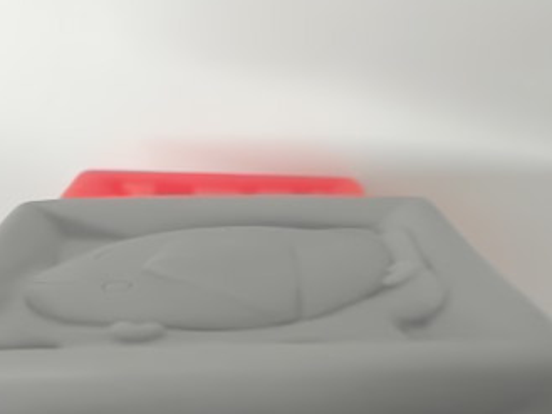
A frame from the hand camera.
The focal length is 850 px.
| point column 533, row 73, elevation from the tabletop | 0.0 centimetres. |
